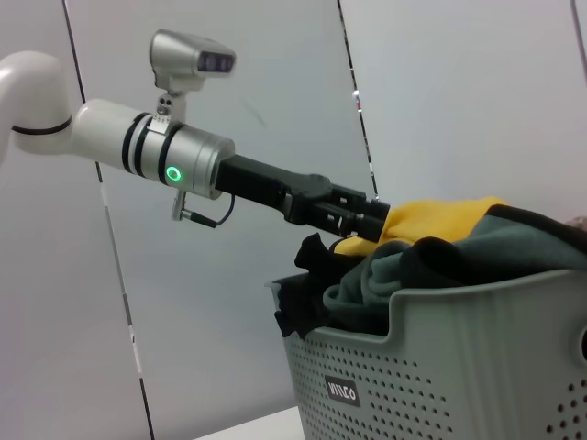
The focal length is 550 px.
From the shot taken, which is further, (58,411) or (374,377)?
(58,411)

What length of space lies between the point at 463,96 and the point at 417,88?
88 mm

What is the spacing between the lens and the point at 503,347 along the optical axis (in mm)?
332

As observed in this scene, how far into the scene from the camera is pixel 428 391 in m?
0.371

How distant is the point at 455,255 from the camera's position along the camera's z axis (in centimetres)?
36.0

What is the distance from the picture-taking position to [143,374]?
2.480ft

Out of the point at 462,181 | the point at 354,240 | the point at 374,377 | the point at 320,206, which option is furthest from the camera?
the point at 462,181

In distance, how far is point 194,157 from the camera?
0.494 m

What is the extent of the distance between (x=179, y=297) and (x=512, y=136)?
1.572 ft

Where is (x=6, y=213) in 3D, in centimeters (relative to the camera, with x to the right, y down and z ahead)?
(-37.0, -1.0, 70.8)

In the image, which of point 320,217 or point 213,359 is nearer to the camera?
point 320,217

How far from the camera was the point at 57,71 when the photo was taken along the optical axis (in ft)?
1.584

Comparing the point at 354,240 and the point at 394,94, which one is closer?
the point at 354,240

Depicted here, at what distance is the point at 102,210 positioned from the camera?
75.0cm

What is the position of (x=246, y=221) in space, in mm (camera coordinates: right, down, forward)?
(-79, 0, 816)

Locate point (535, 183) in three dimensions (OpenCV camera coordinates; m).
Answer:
(0.261, -0.042, 0.622)

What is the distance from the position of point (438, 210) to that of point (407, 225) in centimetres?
3.5

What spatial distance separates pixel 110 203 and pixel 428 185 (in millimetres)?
437

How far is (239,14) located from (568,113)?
489 mm

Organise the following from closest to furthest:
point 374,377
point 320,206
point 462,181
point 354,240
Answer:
point 374,377 → point 320,206 → point 354,240 → point 462,181

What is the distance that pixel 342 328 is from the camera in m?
0.466

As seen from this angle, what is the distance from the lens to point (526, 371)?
332 mm

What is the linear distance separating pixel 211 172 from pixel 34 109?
0.156 m
